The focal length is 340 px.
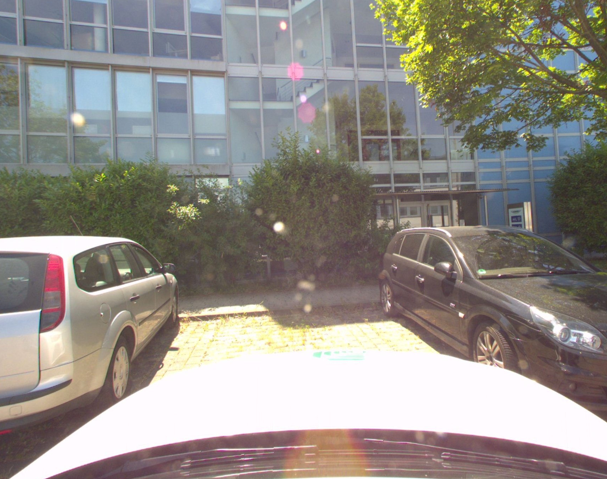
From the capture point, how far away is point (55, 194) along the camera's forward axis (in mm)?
7789

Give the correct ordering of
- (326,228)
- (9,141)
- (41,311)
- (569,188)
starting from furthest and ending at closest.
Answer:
(9,141) → (569,188) → (326,228) → (41,311)

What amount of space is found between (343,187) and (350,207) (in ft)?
1.74

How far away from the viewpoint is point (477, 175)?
13.1m

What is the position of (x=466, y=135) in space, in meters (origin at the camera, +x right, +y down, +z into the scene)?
(3.57, -2.23, 7.02)

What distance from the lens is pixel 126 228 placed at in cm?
783

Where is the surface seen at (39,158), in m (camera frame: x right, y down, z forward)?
(-8.06, -2.49, 11.31)

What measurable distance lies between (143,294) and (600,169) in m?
12.5

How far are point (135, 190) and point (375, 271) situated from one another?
624cm

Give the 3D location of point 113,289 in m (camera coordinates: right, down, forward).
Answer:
(-1.63, 0.42, 3.19)

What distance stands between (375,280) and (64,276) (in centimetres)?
692

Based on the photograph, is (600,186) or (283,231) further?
(600,186)

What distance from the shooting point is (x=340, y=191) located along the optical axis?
8389 mm

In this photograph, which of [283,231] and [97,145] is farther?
[97,145]

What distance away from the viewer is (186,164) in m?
12.1

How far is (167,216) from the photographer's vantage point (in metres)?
8.11

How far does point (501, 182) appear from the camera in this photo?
13.2 m

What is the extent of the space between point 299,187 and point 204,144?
5575 mm

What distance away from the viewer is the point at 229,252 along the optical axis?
25.6 feet

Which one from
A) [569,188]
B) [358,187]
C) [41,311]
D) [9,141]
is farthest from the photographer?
[9,141]

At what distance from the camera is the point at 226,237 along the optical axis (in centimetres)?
806

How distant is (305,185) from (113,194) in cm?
425

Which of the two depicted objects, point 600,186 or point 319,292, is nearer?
point 319,292
